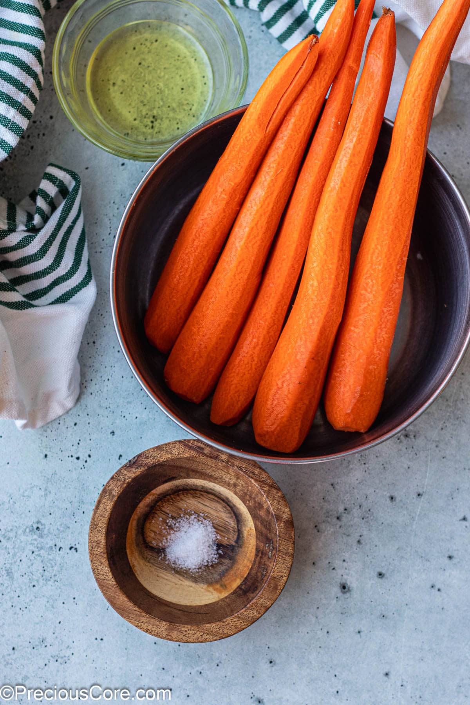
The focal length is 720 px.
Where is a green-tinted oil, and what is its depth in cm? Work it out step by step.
Location: (150, 80)
Edge pixels: (88, 66), (209, 96)
Span in the image = √((209 - 88)² + (96 - 66)²) = 125 px
True span ≈ 6.4 cm
Distance = focal length · true span / span in the image = 720 · 6.4 / 125 = 36.9 cm
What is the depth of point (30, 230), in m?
0.365
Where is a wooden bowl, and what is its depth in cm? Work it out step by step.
Location: (232, 521)
Edge pixels: (89, 526), (292, 557)
Span in the image = √((292 - 89)² + (557 - 526)²) = 205 px
True span ≈ 10.0 cm
Distance = focal length · true span / span in the image = 720 · 10.0 / 205 = 35.1 cm
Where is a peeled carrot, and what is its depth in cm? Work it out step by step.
Location: (323, 263)
Edge pixels: (274, 450), (390, 13)
Span in the image = √((390 - 274)² + (450 - 13)²) = 452 px
True span ≈ 19.9 cm
Distance = focal length · true span / span in the image = 720 · 19.9 / 452 = 31.7 cm
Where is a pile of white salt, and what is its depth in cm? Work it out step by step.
Location: (190, 543)
Edge pixels: (185, 514), (196, 572)
Span in the image = √((196 - 185)² + (572 - 514)²) = 59 px
True span ≈ 2.9 cm
Distance = focal length · true span / span in the image = 720 · 2.9 / 59 = 35.4 cm
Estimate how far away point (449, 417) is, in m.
0.379
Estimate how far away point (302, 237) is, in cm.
32.5
